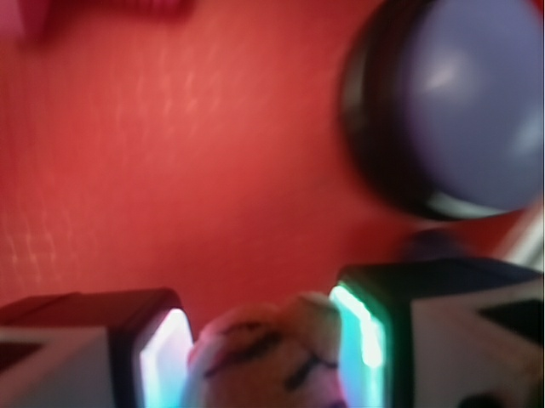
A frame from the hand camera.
Let me know the depth of the point at (x=27, y=135). Use a full sentence.
The distance from the camera to the point at (x=27, y=135) is 3.6 inches.
Need depth of the point at (x=183, y=73) from the camera. Use a full sentence.
Judging by eye, the point at (x=183, y=73) is 3.6 inches from the camera.
How far does the camera sit from the point at (x=61, y=99)? Answer in a sentence.
The distance from the camera to the point at (x=61, y=99) comes out to 3.6 inches.
Work out which of the point at (x=239, y=77) and the point at (x=458, y=95) is closer to the camera. Use a full sentence.
In this photo, of the point at (x=239, y=77) and the point at (x=458, y=95), the one closer to the camera is the point at (x=458, y=95).
Quick one: depth of the point at (x=364, y=117)? Use a full sentence.
From where the picture was taken, the point at (x=364, y=117) is about 3.5 inches away.
Distance, the point at (x=364, y=117) to the point at (x=61, y=99)? Use a full sentence.
The direct distance between the point at (x=364, y=117) and the point at (x=61, y=99) works out to 4.0 inches.
Find the distance between the point at (x=484, y=126) and the camera. Use a full sentence.
The range from the camera to the point at (x=484, y=126) is 2.8 inches.
From the point at (x=458, y=95), how far is the point at (x=27, y=135)? Use a full sentence.
The distance separating the point at (x=458, y=95) and the point at (x=27, y=135) is roughly 5.3 inches.
